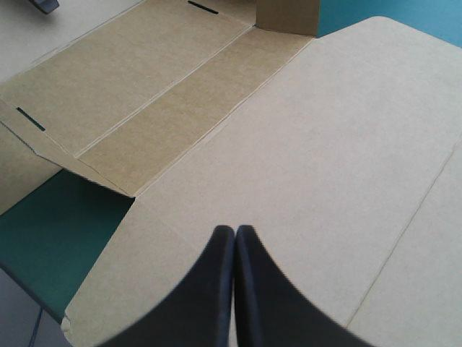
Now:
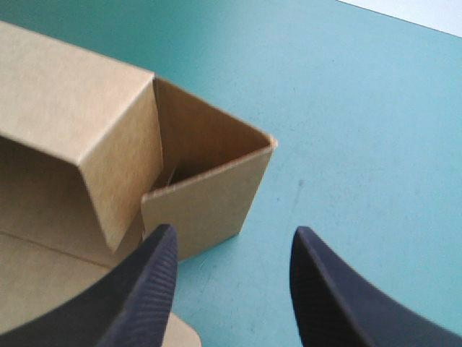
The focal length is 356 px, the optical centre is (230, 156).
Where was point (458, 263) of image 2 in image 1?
out of view
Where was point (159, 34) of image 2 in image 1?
out of view
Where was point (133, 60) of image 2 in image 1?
out of view
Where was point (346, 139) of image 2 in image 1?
out of view
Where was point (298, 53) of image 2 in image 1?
out of view
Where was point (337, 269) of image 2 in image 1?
on the gripper
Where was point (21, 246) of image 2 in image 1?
[190, 102]
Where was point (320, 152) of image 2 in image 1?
out of view
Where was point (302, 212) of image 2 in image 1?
out of view
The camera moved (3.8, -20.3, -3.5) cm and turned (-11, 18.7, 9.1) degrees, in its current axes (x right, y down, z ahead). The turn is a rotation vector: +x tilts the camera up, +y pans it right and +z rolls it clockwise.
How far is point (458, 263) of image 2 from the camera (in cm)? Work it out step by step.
Same point in image 1: out of view, so can't triangulate
Estimated depth ≈ 41.9 cm
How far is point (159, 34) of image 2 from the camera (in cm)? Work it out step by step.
Same point in image 1: out of view, so can't triangulate
Estimated depth ≈ 52.9 cm
